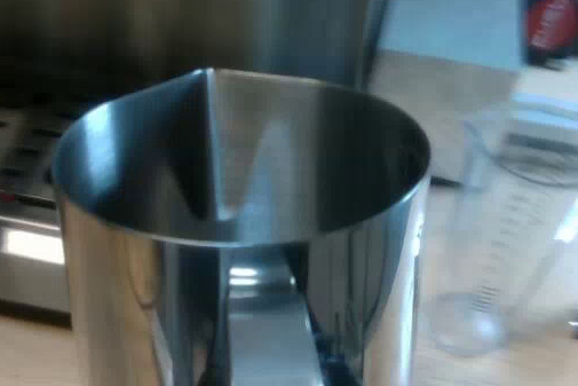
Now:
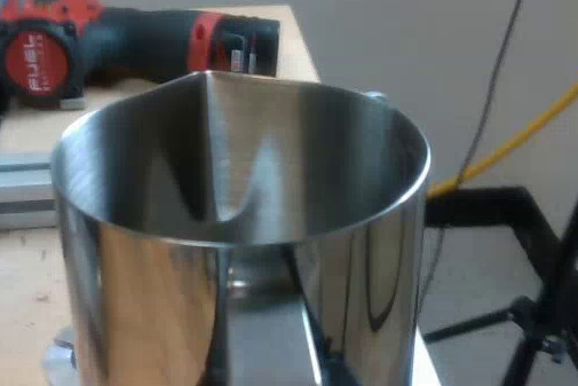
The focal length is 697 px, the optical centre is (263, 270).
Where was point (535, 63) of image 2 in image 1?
out of view
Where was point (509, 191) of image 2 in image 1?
out of view
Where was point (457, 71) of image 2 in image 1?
out of view
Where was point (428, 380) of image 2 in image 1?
out of view
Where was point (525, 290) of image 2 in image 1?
out of view
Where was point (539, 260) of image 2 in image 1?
out of view
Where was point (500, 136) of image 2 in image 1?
out of view
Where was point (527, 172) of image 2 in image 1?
out of view
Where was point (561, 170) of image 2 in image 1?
out of view
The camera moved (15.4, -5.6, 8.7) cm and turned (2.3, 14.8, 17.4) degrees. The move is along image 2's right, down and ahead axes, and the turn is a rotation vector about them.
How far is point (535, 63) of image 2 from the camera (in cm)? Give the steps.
Same point in image 1: out of view, so can't triangulate
Depth by eye ≈ 116.4 cm
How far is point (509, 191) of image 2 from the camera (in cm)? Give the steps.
Same point in image 1: out of view, so can't triangulate
Depth by eye ≈ 140.6 cm
